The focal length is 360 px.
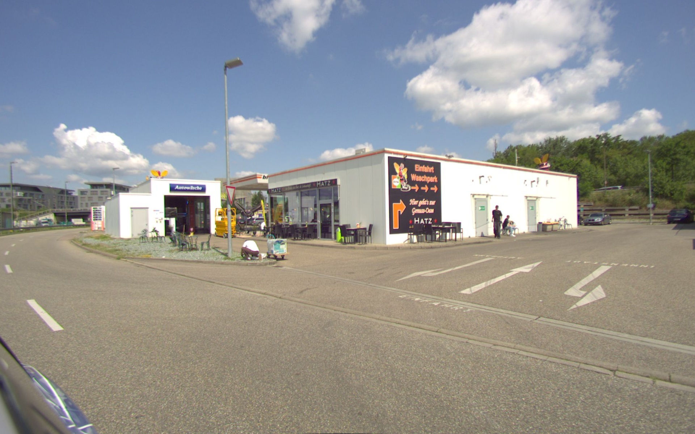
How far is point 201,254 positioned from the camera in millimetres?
15257

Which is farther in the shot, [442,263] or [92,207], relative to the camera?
[92,207]

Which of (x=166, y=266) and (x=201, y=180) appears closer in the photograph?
(x=166, y=266)

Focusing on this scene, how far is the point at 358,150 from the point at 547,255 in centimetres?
1194

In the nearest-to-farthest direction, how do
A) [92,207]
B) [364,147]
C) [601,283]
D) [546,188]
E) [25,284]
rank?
[601,283]
[25,284]
[364,147]
[546,188]
[92,207]

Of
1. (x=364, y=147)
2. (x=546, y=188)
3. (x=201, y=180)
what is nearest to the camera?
(x=364, y=147)

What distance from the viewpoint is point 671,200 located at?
42.9m

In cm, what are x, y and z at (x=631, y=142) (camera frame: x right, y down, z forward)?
(6008, -1481, 7495)

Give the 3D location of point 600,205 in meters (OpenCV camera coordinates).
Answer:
(33.54, -1.24, 46.86)

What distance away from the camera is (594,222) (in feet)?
132

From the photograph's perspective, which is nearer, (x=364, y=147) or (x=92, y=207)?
(x=364, y=147)

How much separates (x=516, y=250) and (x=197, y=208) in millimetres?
31680

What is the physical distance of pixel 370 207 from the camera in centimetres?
1760

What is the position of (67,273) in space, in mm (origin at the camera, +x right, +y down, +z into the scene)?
(-8153, 1673, 10712)

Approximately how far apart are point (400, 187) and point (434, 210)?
268 centimetres

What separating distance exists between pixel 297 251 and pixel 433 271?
8.17 metres

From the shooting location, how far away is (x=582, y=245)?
594 inches

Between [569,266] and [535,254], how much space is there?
9.35ft

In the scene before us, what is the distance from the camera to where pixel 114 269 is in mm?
11793

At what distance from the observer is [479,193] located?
2047 centimetres

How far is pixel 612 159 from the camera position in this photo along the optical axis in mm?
67796

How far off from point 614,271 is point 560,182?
23010mm

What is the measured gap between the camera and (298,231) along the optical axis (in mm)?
22108
